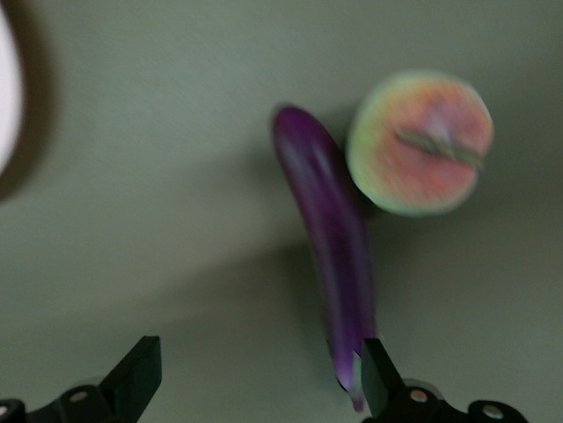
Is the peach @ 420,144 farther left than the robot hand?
Nope
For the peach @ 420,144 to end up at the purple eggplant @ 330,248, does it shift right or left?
left
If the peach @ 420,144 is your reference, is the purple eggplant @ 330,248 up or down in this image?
down
